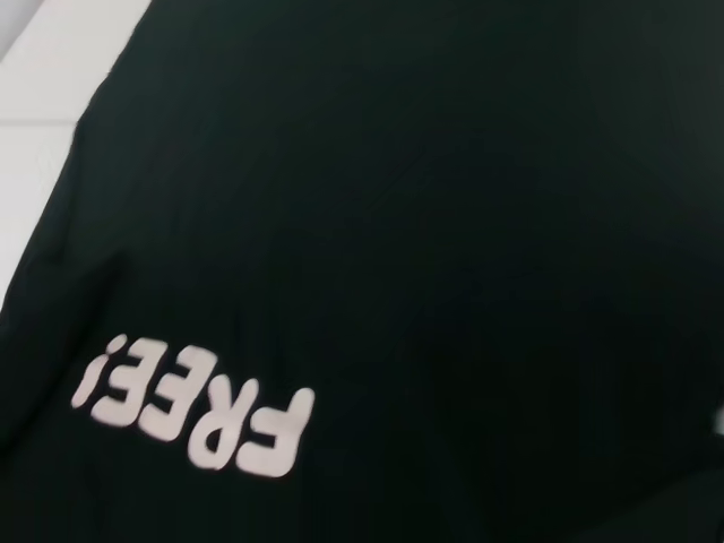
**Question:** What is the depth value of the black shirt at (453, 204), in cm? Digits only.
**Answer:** 36.7

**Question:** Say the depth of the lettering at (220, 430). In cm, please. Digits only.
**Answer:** 35.8

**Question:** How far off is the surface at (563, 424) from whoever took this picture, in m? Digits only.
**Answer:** 0.281

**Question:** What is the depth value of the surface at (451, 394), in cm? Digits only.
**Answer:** 31.0

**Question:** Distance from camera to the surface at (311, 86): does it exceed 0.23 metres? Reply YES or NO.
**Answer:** YES

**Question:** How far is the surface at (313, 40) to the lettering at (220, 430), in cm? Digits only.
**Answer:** 29.1

